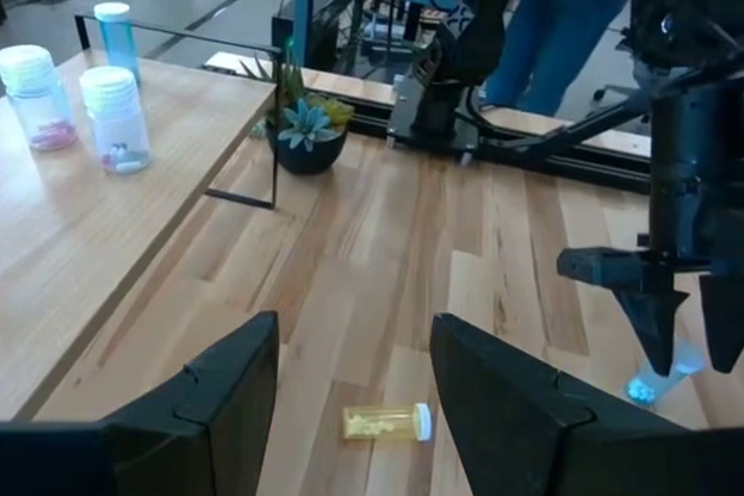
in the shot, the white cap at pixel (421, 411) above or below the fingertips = below
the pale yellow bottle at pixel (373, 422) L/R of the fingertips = right
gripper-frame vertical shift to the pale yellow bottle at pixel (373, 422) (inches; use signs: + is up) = -7.3
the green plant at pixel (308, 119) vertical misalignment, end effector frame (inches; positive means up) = 1.0
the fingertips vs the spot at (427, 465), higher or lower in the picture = higher
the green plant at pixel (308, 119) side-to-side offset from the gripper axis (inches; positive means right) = -1.1
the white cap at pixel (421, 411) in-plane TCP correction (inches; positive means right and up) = 2.5, -6.7
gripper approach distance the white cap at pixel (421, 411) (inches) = 7.3
